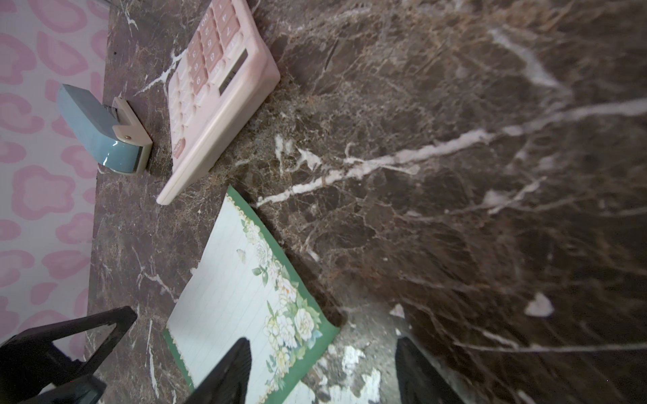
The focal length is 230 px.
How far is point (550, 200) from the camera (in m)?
0.082
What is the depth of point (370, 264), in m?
0.118
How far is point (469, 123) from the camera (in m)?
0.096
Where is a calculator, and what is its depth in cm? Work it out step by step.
Pixel: (225, 77)
Edges: (160, 204), (254, 22)
Size in pixels = √((254 - 160)² + (204 - 22)²) = 205 px
Real size ≈ 13.1 cm
Distance = focal length · real size / size in pixels = 230 · 13.1 / 205 = 14.7 cm
